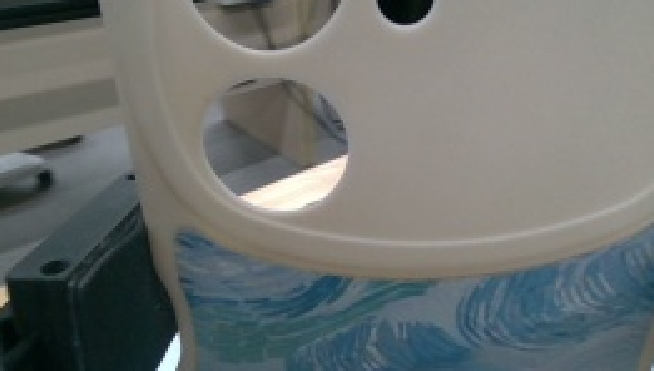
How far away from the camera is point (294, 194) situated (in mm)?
579

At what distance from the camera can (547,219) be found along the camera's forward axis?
69 millimetres

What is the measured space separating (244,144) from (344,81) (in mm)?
2037

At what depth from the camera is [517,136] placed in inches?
2.60

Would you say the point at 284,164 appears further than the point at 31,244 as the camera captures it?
Yes

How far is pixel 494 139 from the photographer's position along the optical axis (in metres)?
0.07

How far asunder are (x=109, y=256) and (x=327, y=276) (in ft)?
0.09

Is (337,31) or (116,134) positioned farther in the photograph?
(116,134)

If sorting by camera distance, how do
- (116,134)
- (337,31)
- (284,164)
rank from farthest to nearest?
(116,134) → (284,164) → (337,31)

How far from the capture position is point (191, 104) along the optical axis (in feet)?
0.21

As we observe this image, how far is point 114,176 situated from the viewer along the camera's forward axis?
1892 millimetres

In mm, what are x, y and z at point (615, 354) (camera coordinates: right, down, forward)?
(42, 25, 78)

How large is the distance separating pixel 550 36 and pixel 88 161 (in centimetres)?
212.1

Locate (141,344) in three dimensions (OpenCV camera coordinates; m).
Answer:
(-0.026, 0.022, 0.080)

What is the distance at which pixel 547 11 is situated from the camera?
0.06m

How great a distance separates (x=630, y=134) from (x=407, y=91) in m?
0.03

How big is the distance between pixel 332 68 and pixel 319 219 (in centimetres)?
1.9

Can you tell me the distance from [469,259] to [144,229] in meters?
0.04

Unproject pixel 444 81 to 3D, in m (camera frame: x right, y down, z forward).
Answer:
(0.014, -0.012, 0.063)

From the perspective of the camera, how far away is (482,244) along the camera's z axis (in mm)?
70

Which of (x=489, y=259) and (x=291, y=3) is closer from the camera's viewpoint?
(x=489, y=259)

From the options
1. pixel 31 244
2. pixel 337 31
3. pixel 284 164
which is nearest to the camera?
pixel 337 31

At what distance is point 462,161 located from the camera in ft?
0.22
